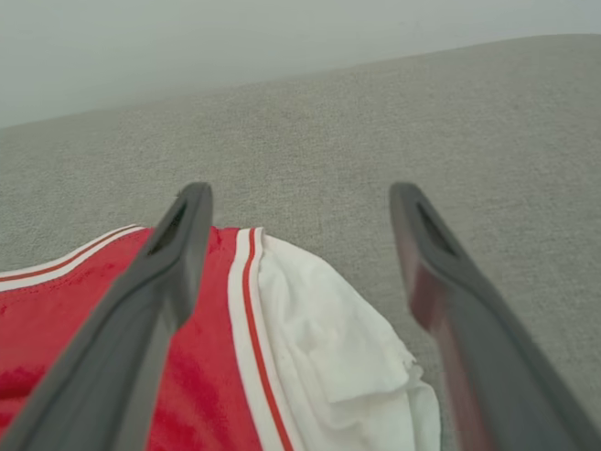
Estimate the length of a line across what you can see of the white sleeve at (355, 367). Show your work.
Actual size: about 6.0 cm
Edges: (284, 392), (406, 350)
Size in pixels = sqrt((406 - 284)^2 + (392 - 350)^2) = 129 px
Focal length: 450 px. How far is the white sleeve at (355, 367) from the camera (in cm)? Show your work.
Distance = focal length * actual size / size in pixels = 450 * 6.0 / 129 = 20.9 cm
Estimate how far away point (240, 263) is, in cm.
25.0
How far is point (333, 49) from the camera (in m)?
0.631
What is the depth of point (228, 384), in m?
0.205
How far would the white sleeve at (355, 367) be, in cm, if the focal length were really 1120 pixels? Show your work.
Distance = focal length * actual size / size in pixels = 1120 * 6.0 / 129 = 52.1 cm
